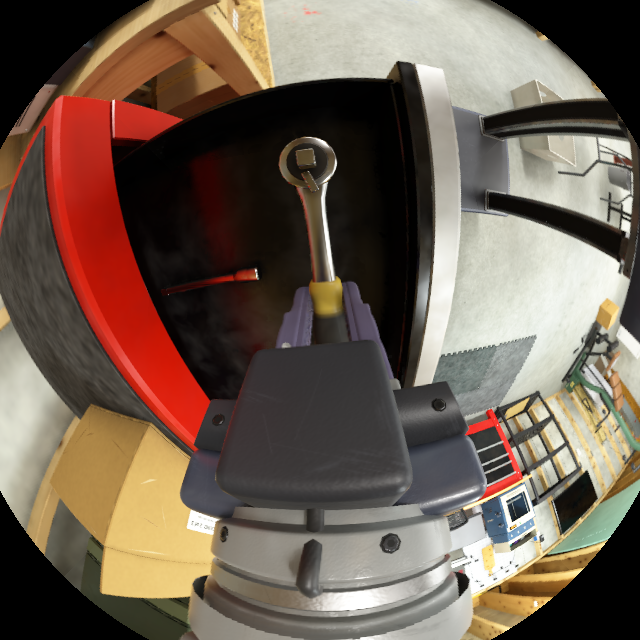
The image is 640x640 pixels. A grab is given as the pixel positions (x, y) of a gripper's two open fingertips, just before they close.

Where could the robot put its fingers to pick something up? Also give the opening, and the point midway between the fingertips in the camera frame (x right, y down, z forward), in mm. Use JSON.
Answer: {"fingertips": [[223, 260], [233, 291]], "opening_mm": 40, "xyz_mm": [-107, -51, 235]}

